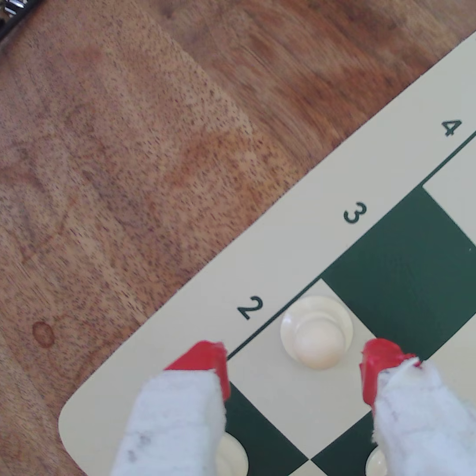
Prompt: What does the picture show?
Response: A gripper with red-tipped white fingers is over a white pawn on a green and cream chessboard lying on a wooden table.

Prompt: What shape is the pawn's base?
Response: Round

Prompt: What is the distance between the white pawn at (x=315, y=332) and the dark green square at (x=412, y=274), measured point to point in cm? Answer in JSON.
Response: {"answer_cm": 3.0}

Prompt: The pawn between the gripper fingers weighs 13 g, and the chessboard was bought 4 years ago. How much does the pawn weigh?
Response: 13 g

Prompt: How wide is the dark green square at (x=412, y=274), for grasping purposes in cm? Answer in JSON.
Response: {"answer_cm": 3.6}

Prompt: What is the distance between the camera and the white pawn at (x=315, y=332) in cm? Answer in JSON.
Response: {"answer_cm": 13.3}

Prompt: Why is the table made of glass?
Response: The table under the board looks like brown wood, not glass.

